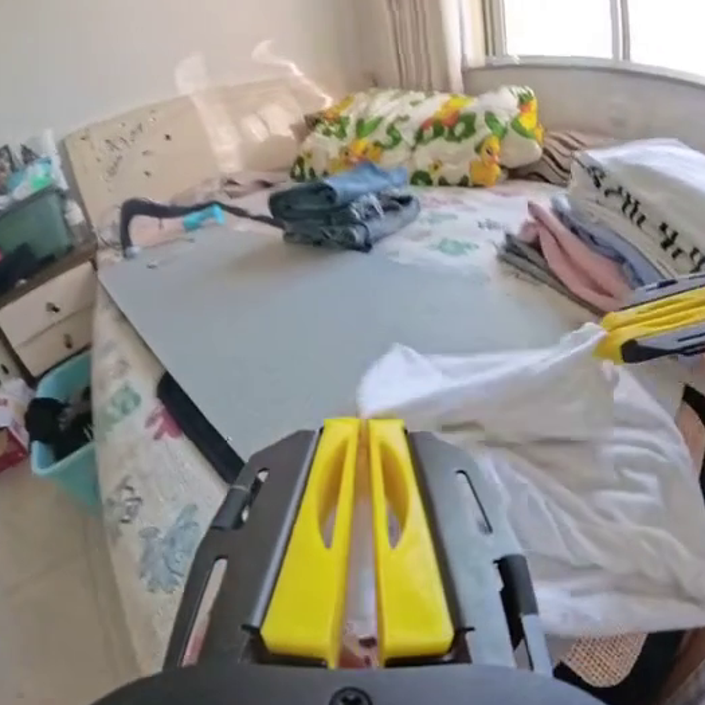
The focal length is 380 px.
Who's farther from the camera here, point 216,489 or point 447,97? point 447,97
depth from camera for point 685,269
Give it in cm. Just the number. 38.9
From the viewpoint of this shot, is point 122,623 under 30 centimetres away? no
